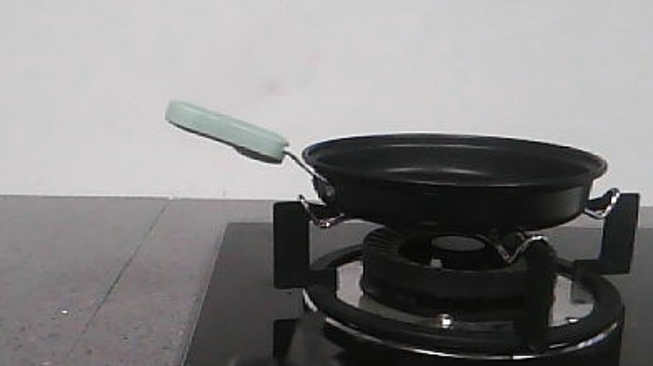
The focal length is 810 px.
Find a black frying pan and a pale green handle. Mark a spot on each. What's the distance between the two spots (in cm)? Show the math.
Black frying pan: pixel (433, 187), depth: about 37.7 cm
Pale green handle: pixel (264, 145), depth: about 39.5 cm
Offset across the image: about 8.2 cm
Depth offset = 39.5 - 37.7 = 1.8 cm
Distance = sqrt(offset across the image^2 + depth offset^2) = sqrt(8.2^2 + 1.8^2) = 8.4 cm
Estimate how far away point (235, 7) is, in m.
0.696
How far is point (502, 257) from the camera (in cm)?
40.9
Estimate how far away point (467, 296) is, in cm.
42.1
